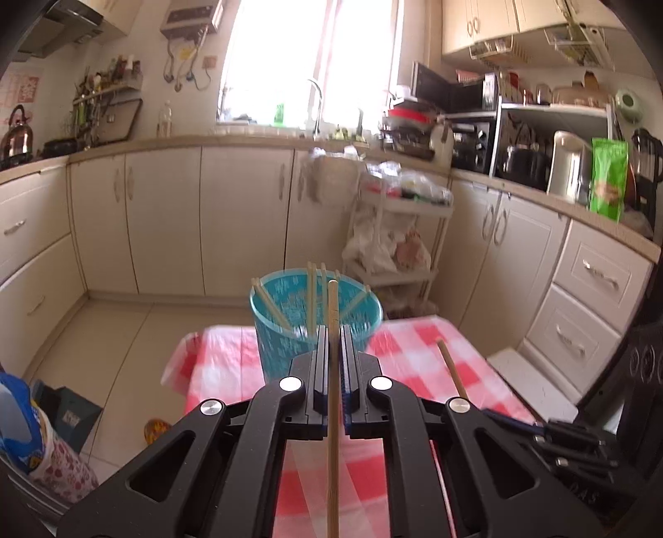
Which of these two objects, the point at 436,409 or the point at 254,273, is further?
the point at 254,273

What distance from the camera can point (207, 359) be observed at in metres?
0.339

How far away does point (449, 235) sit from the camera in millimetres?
1114

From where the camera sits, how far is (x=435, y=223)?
1078 millimetres

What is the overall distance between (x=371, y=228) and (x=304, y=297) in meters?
0.627

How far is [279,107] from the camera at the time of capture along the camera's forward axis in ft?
4.169

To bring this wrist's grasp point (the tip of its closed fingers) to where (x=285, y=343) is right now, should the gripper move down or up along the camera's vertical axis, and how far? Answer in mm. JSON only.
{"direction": "down", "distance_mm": 28}

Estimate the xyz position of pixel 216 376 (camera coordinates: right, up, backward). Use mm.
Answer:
(-160, -152, -313)

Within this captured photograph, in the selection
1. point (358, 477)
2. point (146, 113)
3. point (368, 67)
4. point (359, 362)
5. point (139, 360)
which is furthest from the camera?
point (368, 67)

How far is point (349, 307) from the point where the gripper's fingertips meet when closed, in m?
0.164

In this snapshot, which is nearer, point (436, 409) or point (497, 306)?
point (436, 409)

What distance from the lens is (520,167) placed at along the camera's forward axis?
83.5cm

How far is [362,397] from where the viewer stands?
0.242 ft

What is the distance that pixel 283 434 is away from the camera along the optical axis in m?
0.062

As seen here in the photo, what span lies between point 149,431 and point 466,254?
51.98 inches

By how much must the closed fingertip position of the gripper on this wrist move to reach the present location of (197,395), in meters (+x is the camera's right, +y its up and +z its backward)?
(-0.175, -0.132, -0.146)

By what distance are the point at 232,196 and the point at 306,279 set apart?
0.775 m

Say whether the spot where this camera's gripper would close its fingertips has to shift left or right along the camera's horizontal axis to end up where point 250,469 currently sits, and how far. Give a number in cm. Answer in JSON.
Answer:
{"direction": "left", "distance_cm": 1.7}

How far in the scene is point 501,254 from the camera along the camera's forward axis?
2.681ft

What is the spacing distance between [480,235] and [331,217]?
25.00 inches

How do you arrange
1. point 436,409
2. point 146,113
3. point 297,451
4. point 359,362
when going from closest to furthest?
point 436,409 < point 359,362 < point 297,451 < point 146,113

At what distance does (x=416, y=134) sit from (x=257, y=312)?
4.403 ft

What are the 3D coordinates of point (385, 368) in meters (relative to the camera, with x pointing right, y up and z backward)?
(0.090, -0.161, -0.384)

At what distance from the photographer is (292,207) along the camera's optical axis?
100.2cm

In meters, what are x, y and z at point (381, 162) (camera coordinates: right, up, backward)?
(0.213, 0.441, -0.975)

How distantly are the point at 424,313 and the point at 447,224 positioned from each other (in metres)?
0.418

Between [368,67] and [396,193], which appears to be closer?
[396,193]
